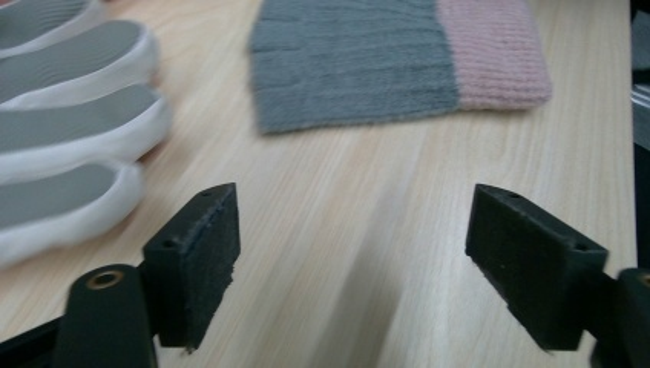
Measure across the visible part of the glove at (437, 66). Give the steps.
Physical size ≈ 15.1 cm
Opposite edges: (250, 66), (546, 66)
Size in pixels = 546 - 250 = 296 px
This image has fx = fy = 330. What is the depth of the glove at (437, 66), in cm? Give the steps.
Depth = focal length × physical size / size in pixels = 330 × 15.1 / 296 = 16.8 cm
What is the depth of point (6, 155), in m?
0.11
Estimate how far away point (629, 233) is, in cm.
15.5
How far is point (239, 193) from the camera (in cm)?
14.3
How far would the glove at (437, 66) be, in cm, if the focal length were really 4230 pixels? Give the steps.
Depth = focal length × physical size / size in pixels = 4230 × 15.1 / 296 = 215.8 cm
